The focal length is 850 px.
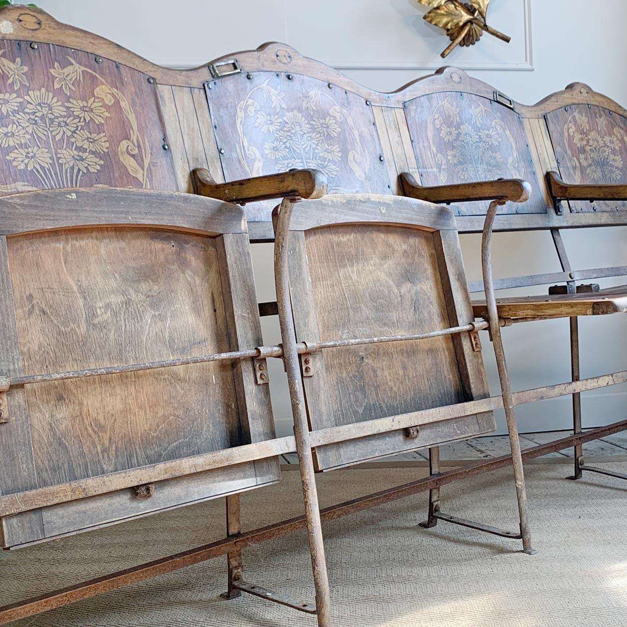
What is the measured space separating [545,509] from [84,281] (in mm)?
1481

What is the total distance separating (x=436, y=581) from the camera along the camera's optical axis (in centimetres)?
181

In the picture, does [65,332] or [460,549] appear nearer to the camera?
[65,332]

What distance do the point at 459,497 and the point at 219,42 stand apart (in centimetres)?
178

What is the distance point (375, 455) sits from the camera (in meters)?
1.73

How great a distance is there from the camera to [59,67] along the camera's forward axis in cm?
175

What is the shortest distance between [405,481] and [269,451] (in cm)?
123

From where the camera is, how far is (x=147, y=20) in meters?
2.99

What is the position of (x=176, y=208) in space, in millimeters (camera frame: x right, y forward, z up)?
(-248, 1537, 190)

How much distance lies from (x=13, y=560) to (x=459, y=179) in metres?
1.63

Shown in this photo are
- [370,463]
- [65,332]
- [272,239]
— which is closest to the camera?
[65,332]

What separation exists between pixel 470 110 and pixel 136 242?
1.51 meters

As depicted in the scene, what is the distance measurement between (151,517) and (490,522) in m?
0.95

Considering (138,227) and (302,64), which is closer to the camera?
(138,227)

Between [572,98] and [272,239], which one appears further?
[572,98]

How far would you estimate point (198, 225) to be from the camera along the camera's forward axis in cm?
157

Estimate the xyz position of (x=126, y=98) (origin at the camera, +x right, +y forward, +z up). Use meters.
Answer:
(-0.40, 1.85, 0.47)

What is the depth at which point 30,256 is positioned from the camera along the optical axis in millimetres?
1375

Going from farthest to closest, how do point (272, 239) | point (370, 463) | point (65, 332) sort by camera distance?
1. point (370, 463)
2. point (272, 239)
3. point (65, 332)

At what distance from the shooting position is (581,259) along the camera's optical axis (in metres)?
3.54

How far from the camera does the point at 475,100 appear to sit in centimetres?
272

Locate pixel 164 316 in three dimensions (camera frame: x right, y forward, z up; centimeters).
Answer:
(-27, 153, -1)

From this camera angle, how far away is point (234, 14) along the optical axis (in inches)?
121
